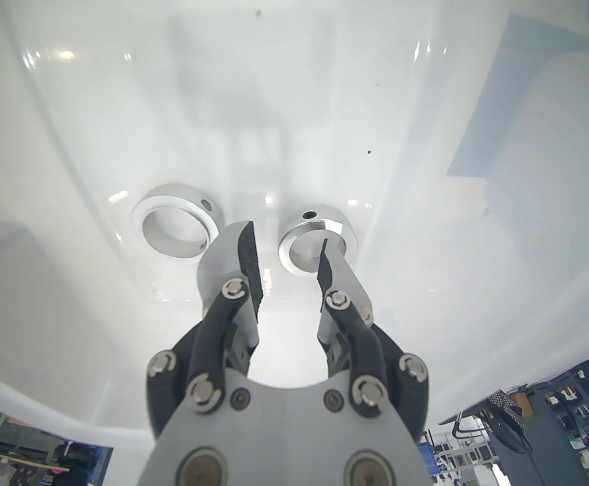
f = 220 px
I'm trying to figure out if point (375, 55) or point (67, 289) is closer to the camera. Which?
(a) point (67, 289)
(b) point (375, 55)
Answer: b
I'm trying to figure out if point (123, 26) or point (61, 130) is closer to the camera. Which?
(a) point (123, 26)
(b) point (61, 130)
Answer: a
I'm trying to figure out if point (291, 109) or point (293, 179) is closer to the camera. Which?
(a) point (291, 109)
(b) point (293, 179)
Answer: a
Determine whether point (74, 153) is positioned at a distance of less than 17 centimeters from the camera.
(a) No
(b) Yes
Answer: b
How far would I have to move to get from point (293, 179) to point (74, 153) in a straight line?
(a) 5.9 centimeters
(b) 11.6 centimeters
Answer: b
